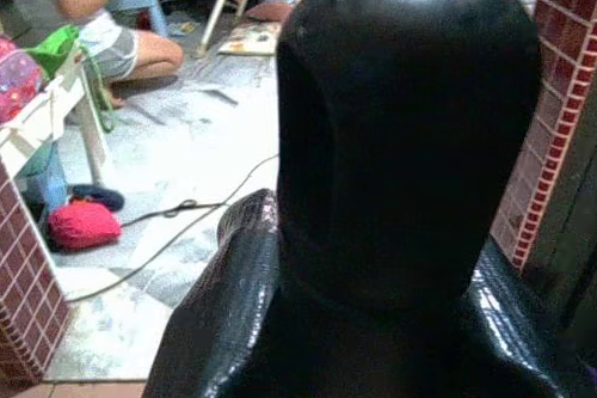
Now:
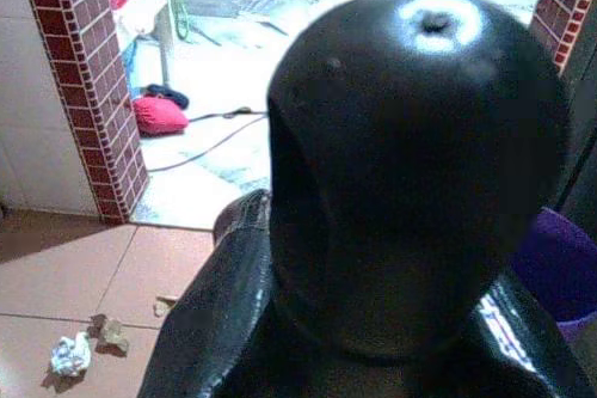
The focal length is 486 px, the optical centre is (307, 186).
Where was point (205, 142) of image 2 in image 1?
[144, 252]
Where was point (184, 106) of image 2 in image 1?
[118, 208]
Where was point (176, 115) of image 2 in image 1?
[105, 222]
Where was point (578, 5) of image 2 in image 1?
[572, 90]
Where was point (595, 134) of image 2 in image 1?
out of view
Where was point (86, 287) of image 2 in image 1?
out of view
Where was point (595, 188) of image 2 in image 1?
out of view
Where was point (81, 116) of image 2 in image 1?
out of view
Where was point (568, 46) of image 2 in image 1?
[565, 137]
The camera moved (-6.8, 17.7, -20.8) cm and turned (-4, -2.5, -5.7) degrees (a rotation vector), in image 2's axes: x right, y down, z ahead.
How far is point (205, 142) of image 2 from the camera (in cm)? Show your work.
Match in image 1: (144, 252)
Lens distortion: small
Corrected for the turn = (144, 252) rotated by (4, 2.5, 5.7) degrees = (164, 202)
Disparity in y = 202 - 142 = 60 px
Pixels from centre = 202 - 186 = 16 px
Depth = (focal length × move down - pixels from centre × move ahead) / disparity = (486 × 17.7 - 16 × (-20.8)) / 60 = (8602.2 - (-332.8)) / 60 = 8935 / 60 = 148.9 cm
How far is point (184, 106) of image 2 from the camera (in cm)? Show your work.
Match in image 1: (118, 208)
Lens distortion: small
Corrected for the turn = (118, 208) rotated by (4, 2.5, 5.7) degrees = (142, 156)
Disparity in y = 156 - 106 = 50 px
Pixels from centre = 156 - 186 = -30 px
Depth = (focal length × move down - pixels from centre × move ahead) / disparity = (486 × 17.7 - (-30) × (-20.8)) / 50 = (8602.2 - 624) / 50 = 7978.2 / 50 = 159.6 cm
